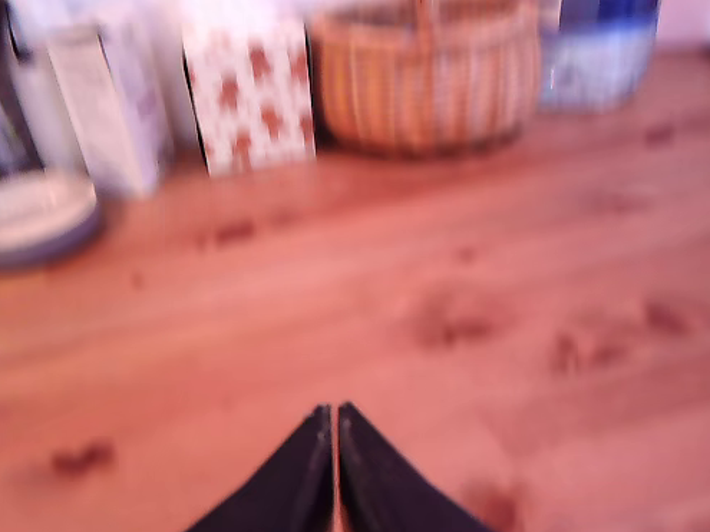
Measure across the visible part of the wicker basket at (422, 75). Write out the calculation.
Actual span ≈ 20.0 cm
Edge pixels: (315, 53), (537, 29)
Apparent span = √((537 - 315)² + (53 - 29)²) = 223 px
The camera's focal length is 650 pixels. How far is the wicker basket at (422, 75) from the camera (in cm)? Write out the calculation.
Depth = focal length · actual span / apparent span = 650 · 20.0 / 223 = 58.3 cm
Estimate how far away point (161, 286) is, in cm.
49.6
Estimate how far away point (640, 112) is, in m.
0.67
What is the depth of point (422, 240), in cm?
51.1
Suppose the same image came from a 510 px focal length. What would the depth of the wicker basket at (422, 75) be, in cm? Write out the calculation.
Depth = focal length · actual span / apparent span = 510 · 20.0 / 223 = 45.7 cm
